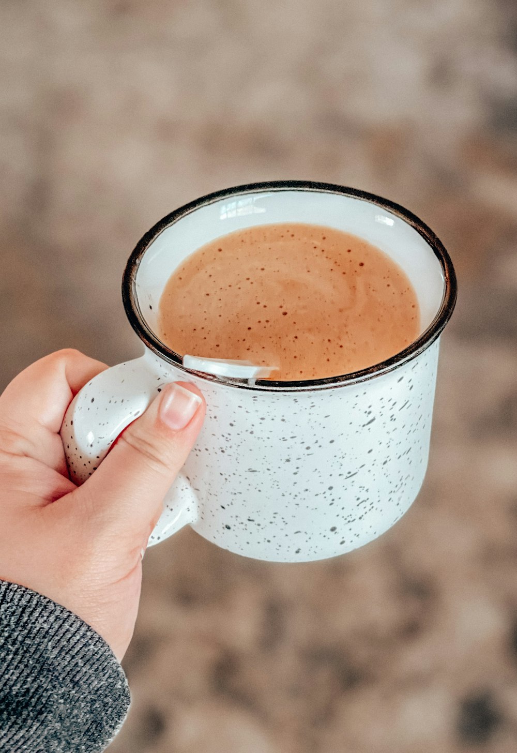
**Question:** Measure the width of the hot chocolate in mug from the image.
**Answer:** about 9.6 centimeters

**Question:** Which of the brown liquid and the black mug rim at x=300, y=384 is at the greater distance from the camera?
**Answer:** the brown liquid

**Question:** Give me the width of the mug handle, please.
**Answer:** about 3.6 centimeters

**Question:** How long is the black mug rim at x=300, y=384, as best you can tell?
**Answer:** about 9.2 centimeters

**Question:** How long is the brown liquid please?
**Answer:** about 7.8 centimeters

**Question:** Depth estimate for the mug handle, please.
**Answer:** about 35.7 centimeters

